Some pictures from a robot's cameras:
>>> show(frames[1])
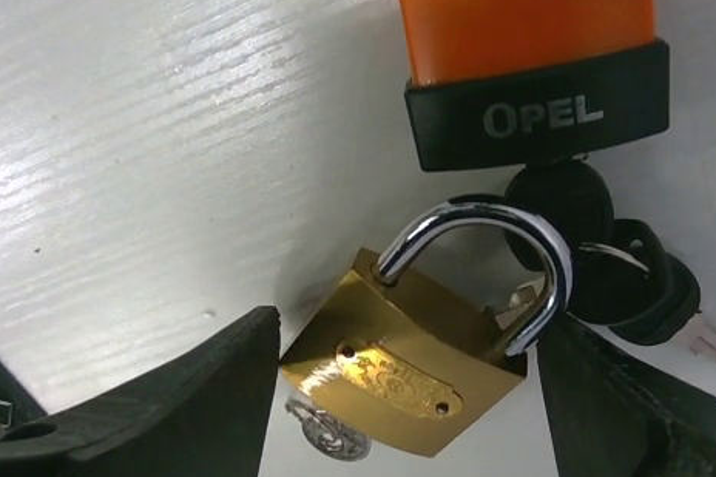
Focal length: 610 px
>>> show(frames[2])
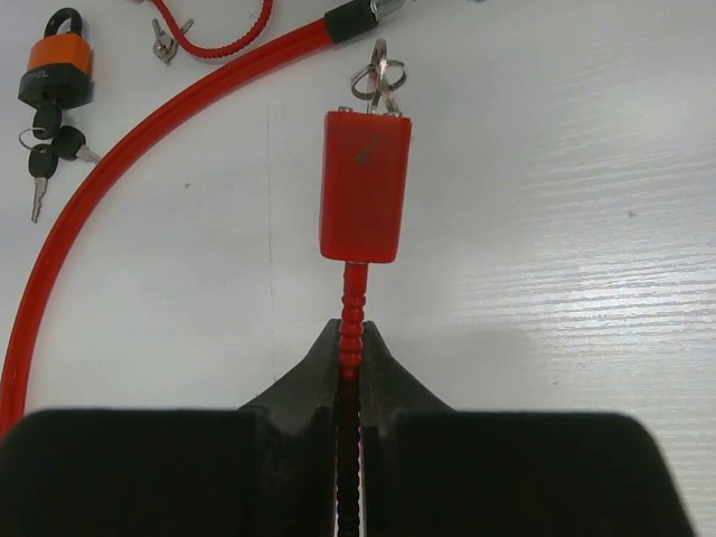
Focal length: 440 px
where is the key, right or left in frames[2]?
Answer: left
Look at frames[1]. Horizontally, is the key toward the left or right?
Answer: right
